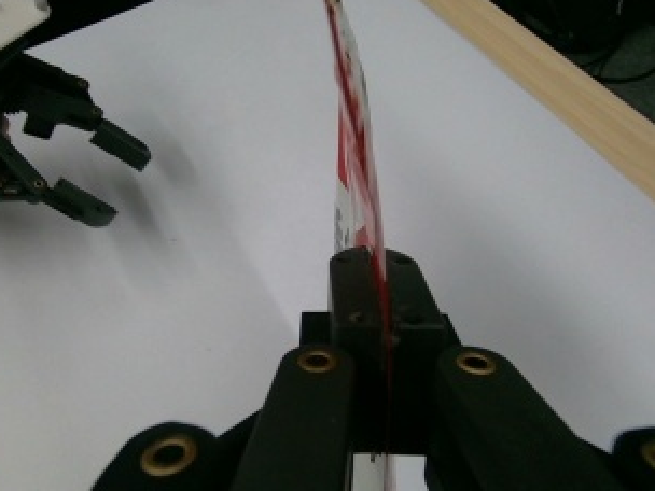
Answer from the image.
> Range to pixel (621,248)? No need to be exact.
34 centimetres
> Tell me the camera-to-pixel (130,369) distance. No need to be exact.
32 centimetres
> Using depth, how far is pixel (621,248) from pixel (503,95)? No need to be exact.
17 centimetres
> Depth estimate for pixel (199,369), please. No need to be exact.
32 centimetres
